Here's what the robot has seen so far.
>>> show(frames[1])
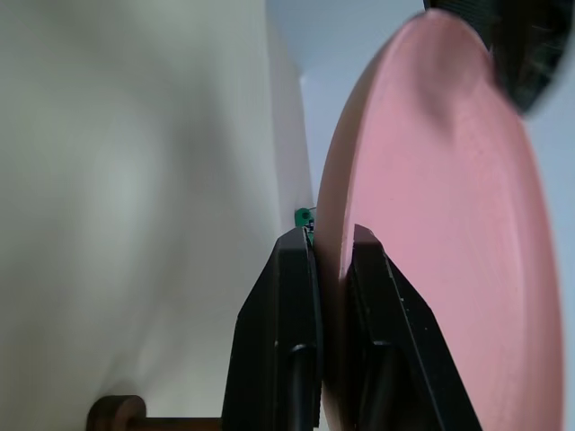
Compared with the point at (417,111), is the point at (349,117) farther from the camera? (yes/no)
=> no
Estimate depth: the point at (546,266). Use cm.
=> about 20.4 cm
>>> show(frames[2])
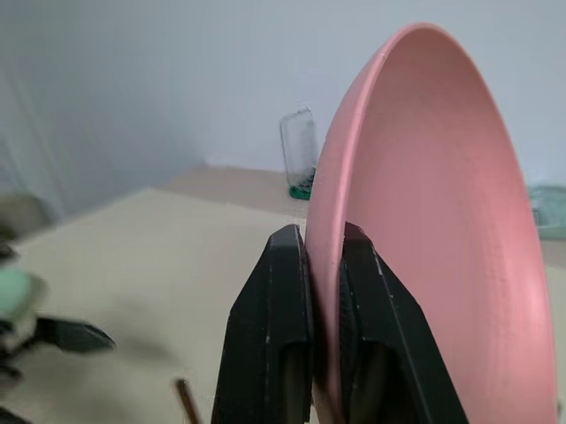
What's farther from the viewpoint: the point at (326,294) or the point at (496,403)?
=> the point at (496,403)
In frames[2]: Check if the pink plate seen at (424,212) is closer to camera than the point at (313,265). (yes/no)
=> no
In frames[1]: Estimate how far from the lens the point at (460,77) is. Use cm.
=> about 15.6 cm
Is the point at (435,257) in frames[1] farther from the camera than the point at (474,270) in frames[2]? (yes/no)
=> no
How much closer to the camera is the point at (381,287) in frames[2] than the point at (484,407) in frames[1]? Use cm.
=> 9.3 cm
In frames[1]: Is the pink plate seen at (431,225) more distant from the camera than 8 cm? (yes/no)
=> yes
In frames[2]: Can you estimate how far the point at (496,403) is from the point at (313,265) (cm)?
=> about 16.1 cm
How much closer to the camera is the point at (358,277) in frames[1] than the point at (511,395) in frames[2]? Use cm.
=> 10.3 cm
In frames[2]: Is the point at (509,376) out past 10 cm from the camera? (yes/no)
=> yes
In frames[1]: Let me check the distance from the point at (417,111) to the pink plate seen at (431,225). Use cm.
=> about 4.9 cm
